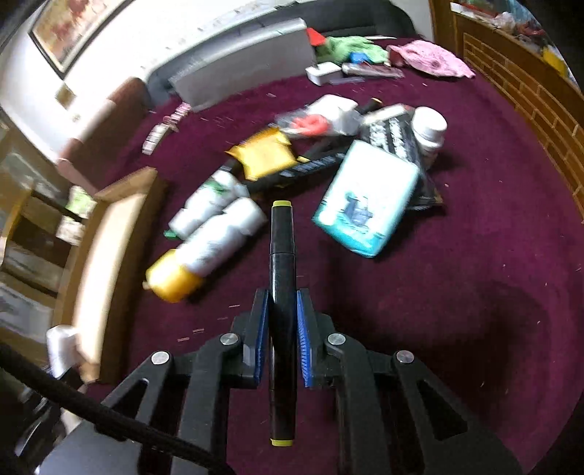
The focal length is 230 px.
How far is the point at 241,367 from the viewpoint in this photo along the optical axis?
0.065 metres

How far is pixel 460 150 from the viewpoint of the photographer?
0.558 feet

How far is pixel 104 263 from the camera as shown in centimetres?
28.3

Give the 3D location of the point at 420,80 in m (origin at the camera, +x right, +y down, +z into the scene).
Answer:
(0.226, -0.258, 0.240)

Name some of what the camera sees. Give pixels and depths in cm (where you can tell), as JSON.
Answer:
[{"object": "yellow packet", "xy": [266, 154], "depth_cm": 21.7}, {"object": "yellow-capped bottle", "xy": [204, 256], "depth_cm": 17.9}, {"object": "wooden railing", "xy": [529, 102]}, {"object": "teal tissue pack", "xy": [365, 201], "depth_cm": 14.8}]

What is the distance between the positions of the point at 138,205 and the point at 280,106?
0.252 metres

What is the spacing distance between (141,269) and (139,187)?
153 millimetres

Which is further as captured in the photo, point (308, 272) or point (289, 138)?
point (289, 138)

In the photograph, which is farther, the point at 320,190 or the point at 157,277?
the point at 320,190

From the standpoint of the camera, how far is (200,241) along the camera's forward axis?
18.2 centimetres

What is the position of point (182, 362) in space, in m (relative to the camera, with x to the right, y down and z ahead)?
(-0.035, 0.043, 0.066)

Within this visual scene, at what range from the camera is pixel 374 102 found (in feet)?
0.726

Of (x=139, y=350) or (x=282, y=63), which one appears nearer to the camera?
(x=139, y=350)

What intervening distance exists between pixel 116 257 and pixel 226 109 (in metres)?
0.321

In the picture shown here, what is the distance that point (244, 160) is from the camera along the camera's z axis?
0.220m

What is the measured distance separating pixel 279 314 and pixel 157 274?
5.10 inches

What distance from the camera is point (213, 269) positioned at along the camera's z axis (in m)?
0.188

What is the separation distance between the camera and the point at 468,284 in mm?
122
